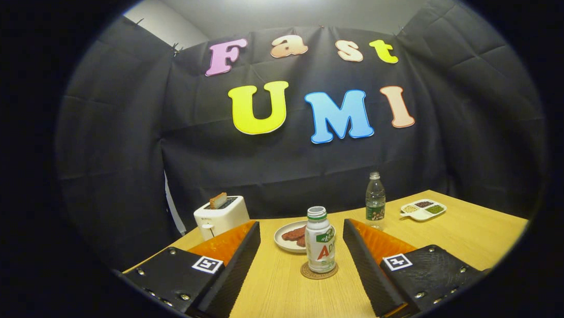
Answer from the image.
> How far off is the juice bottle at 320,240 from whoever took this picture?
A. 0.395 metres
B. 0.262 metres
B. 0.262 metres
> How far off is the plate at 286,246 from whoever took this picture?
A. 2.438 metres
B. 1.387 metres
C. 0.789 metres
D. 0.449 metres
D. 0.449 metres
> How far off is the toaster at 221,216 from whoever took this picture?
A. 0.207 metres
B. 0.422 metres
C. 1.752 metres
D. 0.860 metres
B. 0.422 metres
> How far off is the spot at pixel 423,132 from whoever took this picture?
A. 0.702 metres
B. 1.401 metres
A. 0.702 metres
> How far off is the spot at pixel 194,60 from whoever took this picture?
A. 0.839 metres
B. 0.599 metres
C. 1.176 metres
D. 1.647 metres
A. 0.839 metres
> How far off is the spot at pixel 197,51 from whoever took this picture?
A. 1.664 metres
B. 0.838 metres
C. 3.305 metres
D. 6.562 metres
B. 0.838 metres
